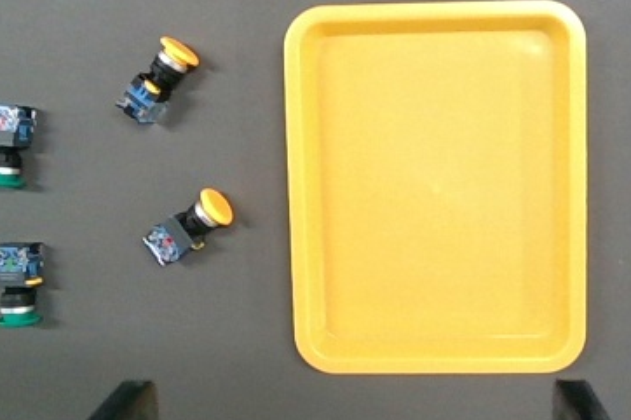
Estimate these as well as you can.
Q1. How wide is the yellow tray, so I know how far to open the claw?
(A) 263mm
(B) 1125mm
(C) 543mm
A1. A

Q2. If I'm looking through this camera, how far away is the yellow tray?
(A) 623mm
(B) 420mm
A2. A

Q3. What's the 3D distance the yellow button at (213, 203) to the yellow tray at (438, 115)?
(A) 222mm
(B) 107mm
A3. A

